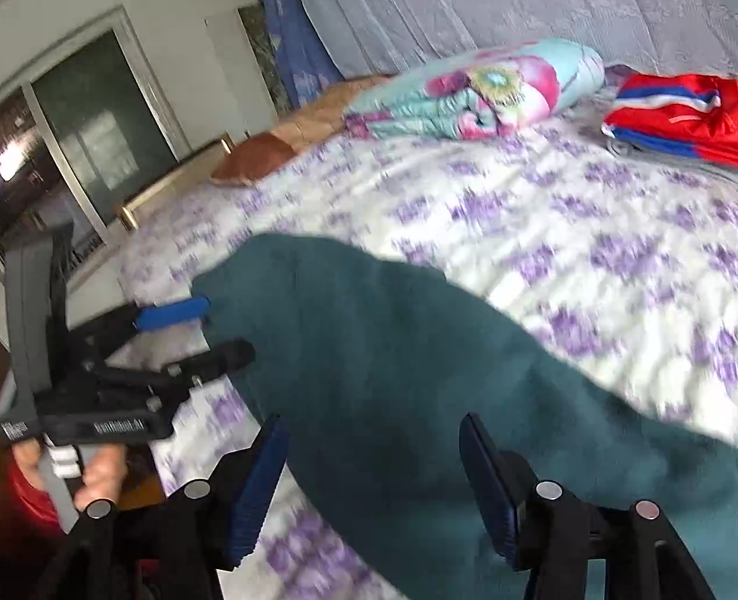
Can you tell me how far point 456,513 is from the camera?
130 mm

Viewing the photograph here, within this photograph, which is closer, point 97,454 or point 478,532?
point 478,532

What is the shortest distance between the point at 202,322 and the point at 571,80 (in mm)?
687

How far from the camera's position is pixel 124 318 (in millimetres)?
217

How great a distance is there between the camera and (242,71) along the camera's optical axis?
1.459 metres

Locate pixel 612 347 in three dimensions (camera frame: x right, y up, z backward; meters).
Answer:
(0.142, -0.025, -0.172)

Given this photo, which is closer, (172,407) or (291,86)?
(172,407)

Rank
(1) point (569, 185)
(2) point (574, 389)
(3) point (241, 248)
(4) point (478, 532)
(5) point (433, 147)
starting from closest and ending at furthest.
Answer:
(4) point (478, 532) < (2) point (574, 389) < (1) point (569, 185) < (3) point (241, 248) < (5) point (433, 147)

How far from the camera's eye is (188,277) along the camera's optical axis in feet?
1.452

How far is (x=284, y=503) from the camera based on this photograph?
0.167 m

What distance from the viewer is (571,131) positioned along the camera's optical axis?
43.0 cm

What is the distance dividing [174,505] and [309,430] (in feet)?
0.454

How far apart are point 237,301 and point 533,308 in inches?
9.94

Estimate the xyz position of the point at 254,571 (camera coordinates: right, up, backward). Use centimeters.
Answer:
(-6.1, -14.0, -13.9)

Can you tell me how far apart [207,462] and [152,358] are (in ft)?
0.586

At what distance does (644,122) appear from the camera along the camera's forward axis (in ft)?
0.963

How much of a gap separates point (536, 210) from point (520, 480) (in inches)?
11.49

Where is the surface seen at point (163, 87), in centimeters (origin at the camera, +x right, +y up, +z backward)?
(-97.7, 104.0, -127.2)

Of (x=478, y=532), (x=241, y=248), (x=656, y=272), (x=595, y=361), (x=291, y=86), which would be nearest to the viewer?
(x=478, y=532)

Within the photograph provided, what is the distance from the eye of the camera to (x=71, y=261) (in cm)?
146.1

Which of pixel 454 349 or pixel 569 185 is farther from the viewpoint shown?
pixel 569 185

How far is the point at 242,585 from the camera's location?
133mm

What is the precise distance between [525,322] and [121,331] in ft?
0.900
